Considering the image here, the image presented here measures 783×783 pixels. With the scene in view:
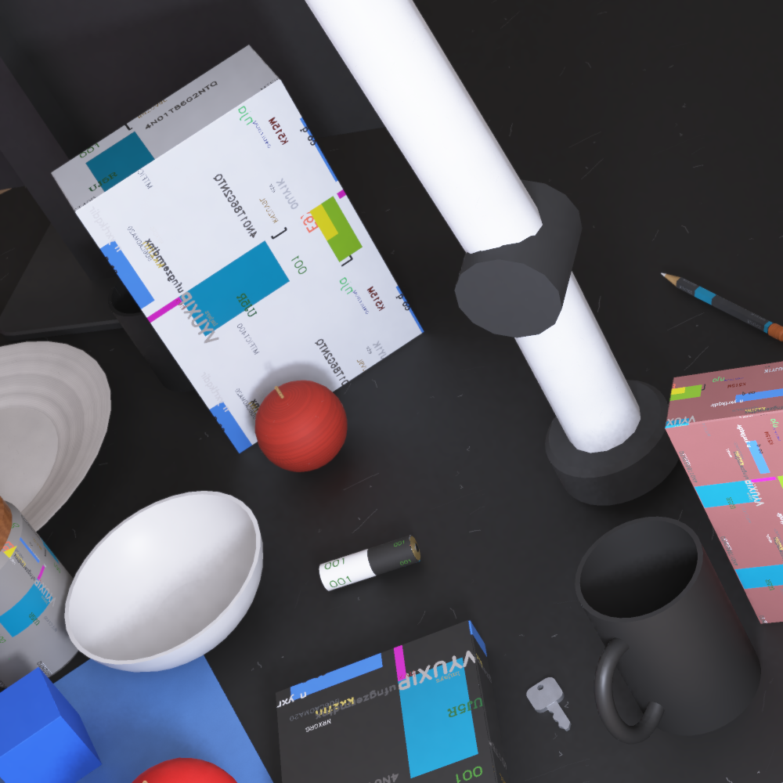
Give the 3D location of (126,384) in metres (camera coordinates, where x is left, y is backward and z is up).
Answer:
(0.206, -1.678, 0.005)

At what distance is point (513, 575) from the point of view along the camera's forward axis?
4.459 ft

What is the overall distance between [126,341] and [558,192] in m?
0.545

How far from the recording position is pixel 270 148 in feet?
4.733

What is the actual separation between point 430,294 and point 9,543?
1.225 feet

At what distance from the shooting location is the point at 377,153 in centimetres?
175.7

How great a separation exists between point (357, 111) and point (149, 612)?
0.404 metres

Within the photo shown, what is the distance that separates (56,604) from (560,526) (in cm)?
34.8

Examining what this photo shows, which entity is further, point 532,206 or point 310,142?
point 310,142

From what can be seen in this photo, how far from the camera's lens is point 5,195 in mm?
1963

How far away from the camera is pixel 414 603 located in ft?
4.523

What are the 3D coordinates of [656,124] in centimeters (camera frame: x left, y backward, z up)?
(-20.0, -162.6, 20.1)

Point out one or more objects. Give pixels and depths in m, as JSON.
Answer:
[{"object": "box", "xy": [239, 243], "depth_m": 1.470}, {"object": "key", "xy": [549, 700], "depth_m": 1.271}]

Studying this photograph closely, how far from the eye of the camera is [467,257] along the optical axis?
125.7cm

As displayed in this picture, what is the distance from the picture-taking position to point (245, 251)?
147.5cm

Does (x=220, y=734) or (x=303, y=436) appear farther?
(x=303, y=436)

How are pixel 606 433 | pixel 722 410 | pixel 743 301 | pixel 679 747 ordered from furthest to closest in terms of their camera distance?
pixel 743 301, pixel 606 433, pixel 679 747, pixel 722 410

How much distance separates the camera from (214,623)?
1374 mm
